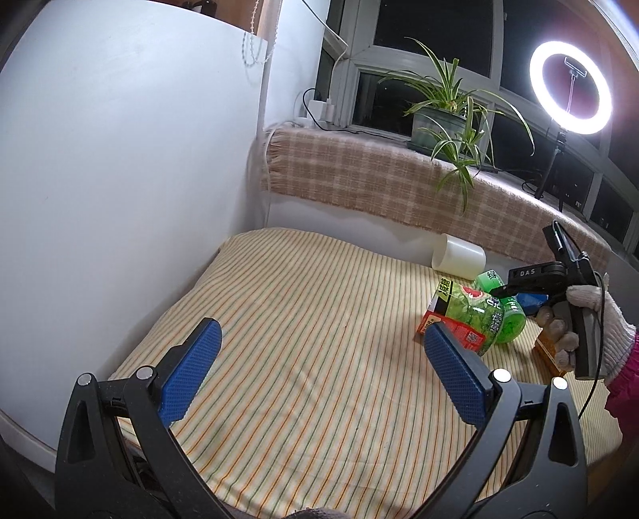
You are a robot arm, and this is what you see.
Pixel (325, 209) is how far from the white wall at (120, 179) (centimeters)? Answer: 37.9
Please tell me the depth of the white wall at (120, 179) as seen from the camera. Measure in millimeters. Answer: 198
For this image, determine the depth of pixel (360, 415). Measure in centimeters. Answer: 19.6
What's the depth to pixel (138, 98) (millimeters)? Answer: 176
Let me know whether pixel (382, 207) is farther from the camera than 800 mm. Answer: No
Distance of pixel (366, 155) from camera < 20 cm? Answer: No
